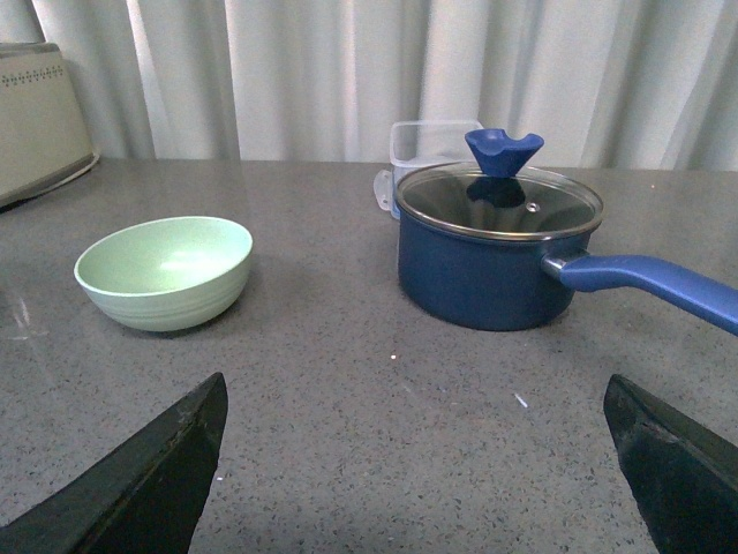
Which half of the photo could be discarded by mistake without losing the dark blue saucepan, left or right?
left
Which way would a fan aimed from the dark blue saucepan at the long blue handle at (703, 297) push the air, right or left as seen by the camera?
right
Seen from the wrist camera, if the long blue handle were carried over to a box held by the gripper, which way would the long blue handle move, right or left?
left
